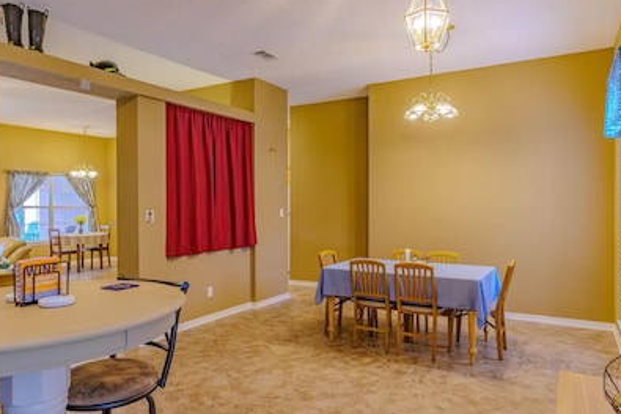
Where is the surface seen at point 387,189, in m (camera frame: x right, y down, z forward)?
(1.03, -0.24, 6.09)

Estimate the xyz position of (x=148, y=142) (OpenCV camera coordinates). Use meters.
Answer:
(-1.61, -0.65, 4.55)

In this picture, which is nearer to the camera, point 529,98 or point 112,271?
point 529,98

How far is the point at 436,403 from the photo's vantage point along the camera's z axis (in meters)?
3.09

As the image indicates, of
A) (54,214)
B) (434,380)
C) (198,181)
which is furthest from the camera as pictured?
(54,214)

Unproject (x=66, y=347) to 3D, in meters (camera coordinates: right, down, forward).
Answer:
(-0.67, 0.38, 1.27)

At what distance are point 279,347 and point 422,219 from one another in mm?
2558

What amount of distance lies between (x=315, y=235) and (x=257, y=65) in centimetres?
292

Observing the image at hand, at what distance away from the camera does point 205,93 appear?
6.34 meters

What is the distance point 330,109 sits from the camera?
7.03m

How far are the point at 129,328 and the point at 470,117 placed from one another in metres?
5.00

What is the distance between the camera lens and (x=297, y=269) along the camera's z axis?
24.3ft

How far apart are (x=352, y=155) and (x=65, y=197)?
6955 mm

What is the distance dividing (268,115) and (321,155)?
131cm

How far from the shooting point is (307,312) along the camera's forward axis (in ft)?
18.5

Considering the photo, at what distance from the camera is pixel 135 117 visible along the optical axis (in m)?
4.43

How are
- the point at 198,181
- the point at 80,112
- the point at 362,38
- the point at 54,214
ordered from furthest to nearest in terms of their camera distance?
1. the point at 54,214
2. the point at 80,112
3. the point at 198,181
4. the point at 362,38

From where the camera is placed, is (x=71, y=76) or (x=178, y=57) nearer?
(x=71, y=76)

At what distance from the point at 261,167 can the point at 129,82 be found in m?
2.14

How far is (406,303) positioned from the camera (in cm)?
407

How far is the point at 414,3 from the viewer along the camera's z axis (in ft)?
7.94

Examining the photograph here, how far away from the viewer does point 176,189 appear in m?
4.88

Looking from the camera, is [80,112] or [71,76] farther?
[80,112]
